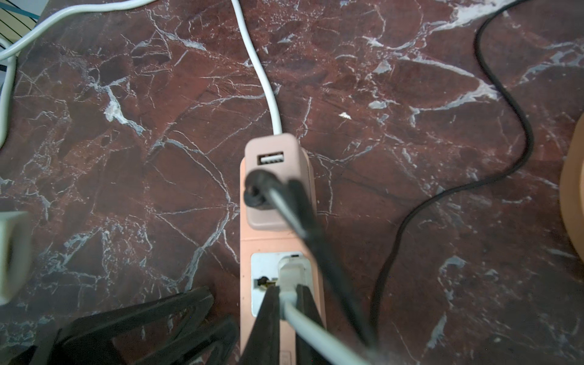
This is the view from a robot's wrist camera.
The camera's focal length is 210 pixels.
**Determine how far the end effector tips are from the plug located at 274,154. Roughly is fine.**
It measures 7 centimetres.

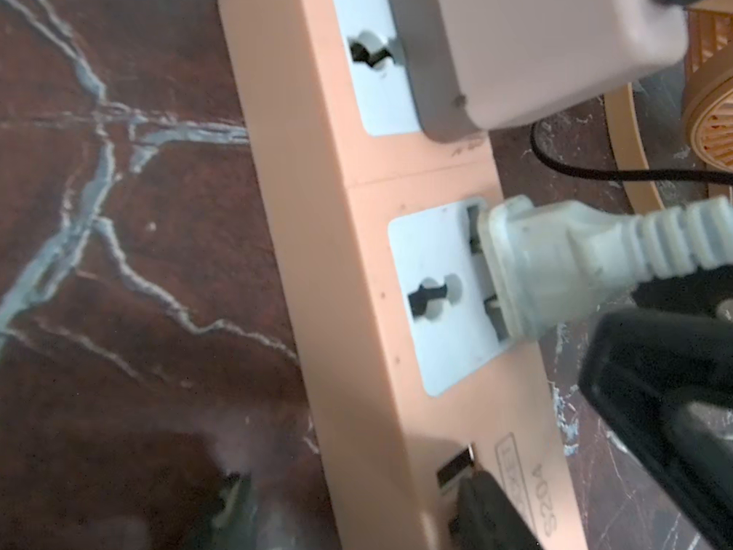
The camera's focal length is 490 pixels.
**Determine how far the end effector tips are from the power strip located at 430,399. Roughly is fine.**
It measures 2 centimetres.

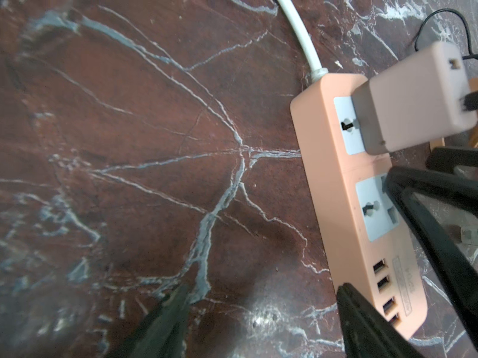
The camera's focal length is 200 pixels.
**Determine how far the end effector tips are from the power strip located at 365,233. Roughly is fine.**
It measures 7 centimetres.

